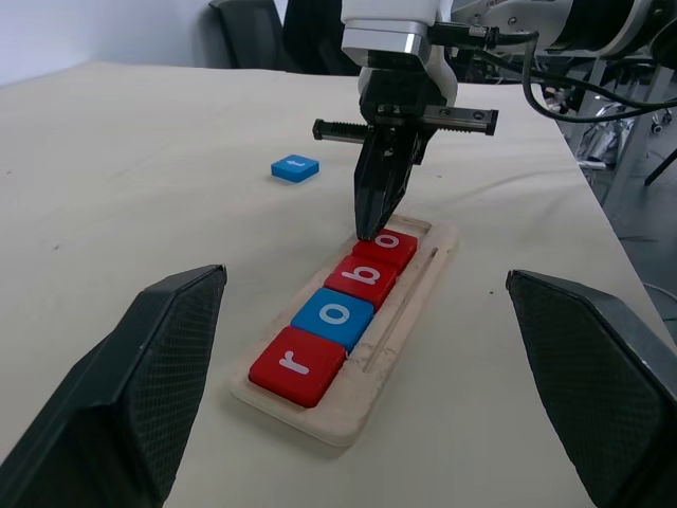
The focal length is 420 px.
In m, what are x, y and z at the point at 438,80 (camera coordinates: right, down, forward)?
(0.057, -0.100, 0.238)

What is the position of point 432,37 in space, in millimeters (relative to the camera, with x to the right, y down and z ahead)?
(46, -108, 206)

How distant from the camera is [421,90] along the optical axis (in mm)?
233

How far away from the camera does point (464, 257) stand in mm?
287

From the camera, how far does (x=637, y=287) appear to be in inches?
10.39

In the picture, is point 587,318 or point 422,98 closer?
point 587,318

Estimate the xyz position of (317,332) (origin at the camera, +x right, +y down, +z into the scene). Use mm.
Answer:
(-10, 37, 200)

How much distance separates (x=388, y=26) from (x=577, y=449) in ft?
0.633

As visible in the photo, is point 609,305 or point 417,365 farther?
point 417,365

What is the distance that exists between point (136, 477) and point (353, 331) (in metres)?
0.144

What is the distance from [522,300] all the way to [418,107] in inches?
6.54

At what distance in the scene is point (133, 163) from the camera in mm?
413

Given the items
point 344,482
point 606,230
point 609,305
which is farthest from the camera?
point 606,230

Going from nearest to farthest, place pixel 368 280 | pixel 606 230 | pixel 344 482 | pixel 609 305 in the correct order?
pixel 609 305, pixel 344 482, pixel 368 280, pixel 606 230

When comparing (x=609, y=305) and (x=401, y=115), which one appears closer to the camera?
(x=609, y=305)

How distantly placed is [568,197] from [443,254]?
0.170m

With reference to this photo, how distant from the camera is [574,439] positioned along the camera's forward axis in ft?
0.245

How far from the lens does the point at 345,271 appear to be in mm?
242

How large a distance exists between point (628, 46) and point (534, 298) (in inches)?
12.05

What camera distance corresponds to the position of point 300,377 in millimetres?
179

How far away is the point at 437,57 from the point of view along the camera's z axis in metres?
0.226

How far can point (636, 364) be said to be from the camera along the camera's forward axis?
0.062m

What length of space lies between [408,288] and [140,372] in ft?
0.632
